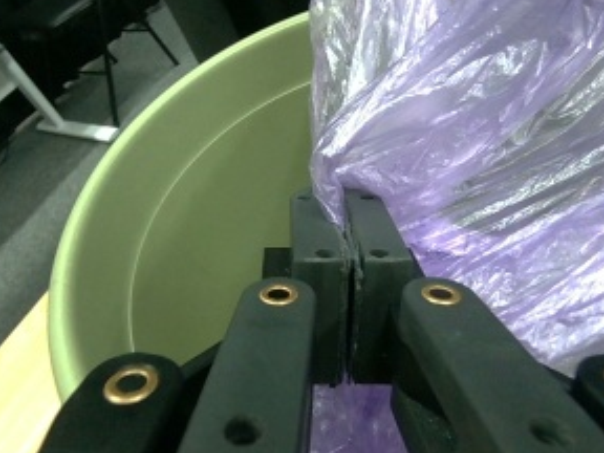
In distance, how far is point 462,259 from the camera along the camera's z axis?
109mm

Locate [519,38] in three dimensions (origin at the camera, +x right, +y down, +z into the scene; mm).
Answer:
(69, -60, 144)

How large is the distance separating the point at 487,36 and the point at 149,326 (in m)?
0.153

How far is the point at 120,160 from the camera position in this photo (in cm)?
18.0

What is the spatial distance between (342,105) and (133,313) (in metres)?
0.106

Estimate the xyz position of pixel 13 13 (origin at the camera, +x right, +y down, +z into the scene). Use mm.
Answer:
(-1122, -829, 1725)

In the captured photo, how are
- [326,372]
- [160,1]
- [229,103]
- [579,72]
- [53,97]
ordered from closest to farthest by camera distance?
[326,372]
[579,72]
[229,103]
[53,97]
[160,1]

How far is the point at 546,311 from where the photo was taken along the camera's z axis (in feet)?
0.332

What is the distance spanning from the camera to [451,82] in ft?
0.437

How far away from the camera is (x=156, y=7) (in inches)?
91.73

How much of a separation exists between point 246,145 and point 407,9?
9.9 cm

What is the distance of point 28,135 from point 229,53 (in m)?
2.134

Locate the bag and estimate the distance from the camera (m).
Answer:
(531, 177), 0.123 m

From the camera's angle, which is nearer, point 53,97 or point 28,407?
point 28,407

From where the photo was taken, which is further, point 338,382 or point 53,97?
point 53,97

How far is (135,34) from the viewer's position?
2.319m

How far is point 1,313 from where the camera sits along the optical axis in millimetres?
1344

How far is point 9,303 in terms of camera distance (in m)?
1.363
